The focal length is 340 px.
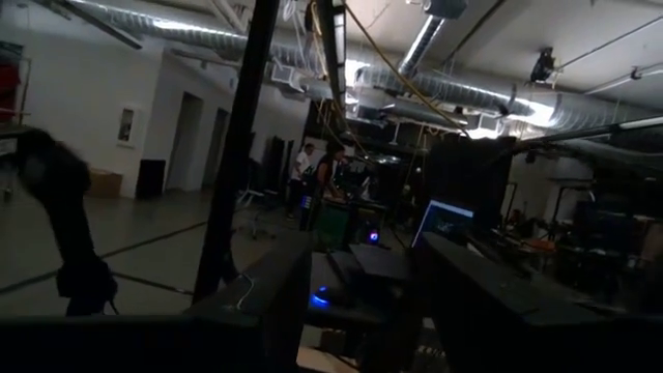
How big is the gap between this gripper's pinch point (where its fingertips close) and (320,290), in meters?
0.939

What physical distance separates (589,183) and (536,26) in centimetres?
272.1

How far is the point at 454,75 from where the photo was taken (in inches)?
168.97

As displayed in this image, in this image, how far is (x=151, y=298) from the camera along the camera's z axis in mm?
2506

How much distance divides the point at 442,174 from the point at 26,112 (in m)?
6.033

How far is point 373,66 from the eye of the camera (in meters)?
4.405

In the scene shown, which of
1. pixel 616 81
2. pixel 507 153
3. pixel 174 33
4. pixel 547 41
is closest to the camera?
pixel 507 153

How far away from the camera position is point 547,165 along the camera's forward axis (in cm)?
488.9

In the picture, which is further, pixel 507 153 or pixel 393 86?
pixel 393 86

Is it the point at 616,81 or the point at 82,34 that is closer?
the point at 616,81

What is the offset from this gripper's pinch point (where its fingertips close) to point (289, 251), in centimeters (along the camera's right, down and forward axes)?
(-2.2, -0.2, -2.0)

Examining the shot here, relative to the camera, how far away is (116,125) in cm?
499.8

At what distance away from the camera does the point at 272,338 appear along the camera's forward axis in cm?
6.5

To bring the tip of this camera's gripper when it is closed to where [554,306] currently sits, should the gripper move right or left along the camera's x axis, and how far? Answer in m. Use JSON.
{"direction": "right", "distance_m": 0.030}

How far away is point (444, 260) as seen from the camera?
3.32 inches

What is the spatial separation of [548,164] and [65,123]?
279.66 inches

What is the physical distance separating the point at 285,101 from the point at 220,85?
1.510 meters

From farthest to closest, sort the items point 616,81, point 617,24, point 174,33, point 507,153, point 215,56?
point 215,56, point 174,33, point 616,81, point 617,24, point 507,153

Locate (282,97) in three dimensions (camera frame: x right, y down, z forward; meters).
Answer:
(-0.835, -1.439, 5.391)

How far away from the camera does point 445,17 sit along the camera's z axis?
2.633 metres

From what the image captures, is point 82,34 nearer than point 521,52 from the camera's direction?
No

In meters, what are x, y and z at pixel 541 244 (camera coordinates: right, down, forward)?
(2.738, 0.747, 4.407)

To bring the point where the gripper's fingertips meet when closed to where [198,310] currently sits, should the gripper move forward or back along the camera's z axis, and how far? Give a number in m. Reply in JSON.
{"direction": "back", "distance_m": 0.049}

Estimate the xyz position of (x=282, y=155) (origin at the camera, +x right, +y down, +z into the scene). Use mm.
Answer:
(-822, -499, 5321)

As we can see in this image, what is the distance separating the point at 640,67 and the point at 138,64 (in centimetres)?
628.1

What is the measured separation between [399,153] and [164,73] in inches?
152.52

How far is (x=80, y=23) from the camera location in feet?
15.730
